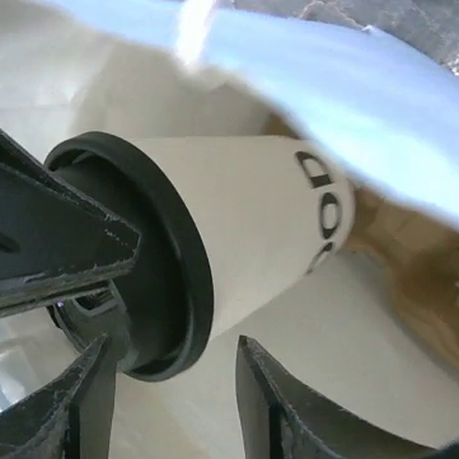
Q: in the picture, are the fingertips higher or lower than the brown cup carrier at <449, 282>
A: lower
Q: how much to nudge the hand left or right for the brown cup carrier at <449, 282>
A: right 16.3cm
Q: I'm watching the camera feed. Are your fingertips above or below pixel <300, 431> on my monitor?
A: above
